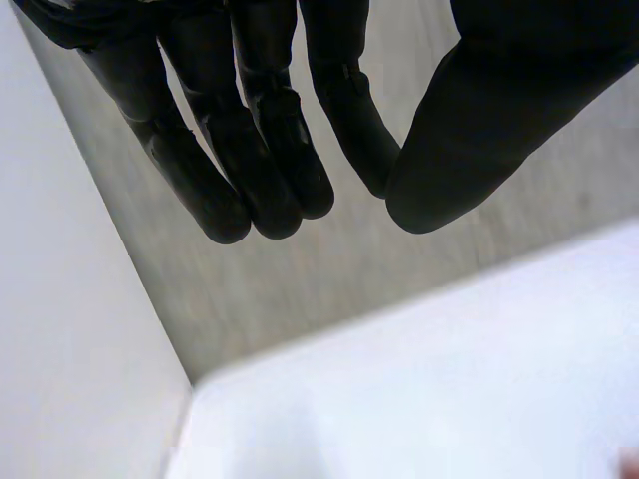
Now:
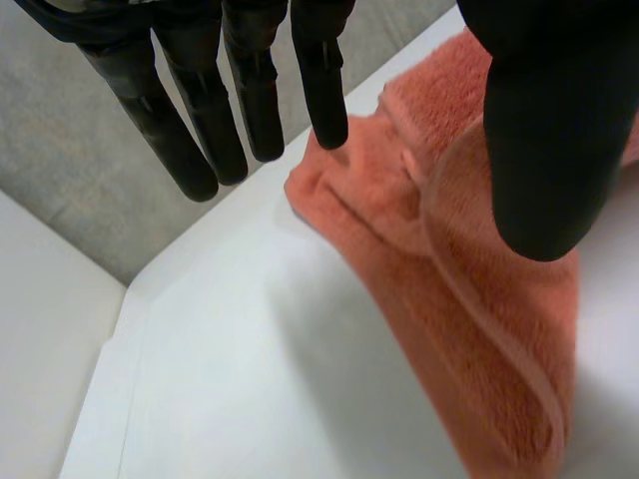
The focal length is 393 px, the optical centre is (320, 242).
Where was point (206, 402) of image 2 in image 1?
out of view
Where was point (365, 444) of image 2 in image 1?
out of view
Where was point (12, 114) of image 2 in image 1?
[178, 232]
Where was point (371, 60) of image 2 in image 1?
[458, 275]
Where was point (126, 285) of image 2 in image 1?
[191, 384]
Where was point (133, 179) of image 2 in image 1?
[238, 304]
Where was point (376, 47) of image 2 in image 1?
[465, 267]
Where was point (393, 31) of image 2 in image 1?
[482, 260]
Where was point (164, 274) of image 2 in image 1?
[237, 400]
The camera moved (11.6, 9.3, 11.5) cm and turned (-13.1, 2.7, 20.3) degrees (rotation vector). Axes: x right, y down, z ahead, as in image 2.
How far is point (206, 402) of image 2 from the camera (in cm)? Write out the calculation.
In image 1: out of view, so can't triangulate
Depth by eye ≈ 24.7 cm
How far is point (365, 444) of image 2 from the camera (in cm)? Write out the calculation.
In image 1: out of view, so can't triangulate
Depth by eye ≈ 15.8 cm
